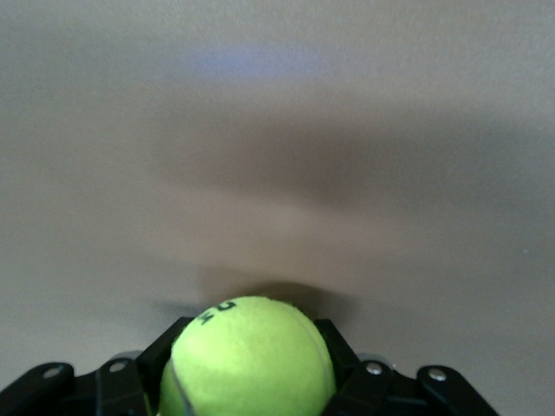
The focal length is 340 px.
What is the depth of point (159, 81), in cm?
11.9
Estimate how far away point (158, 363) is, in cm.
11.5
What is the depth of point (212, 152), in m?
0.127
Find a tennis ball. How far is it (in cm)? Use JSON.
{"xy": [251, 357], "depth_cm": 10.4}
